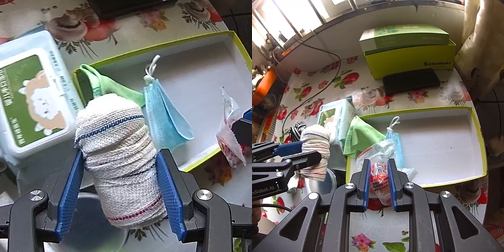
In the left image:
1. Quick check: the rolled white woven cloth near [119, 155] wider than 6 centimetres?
No
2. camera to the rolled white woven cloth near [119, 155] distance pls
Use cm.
10.9 centimetres or so.
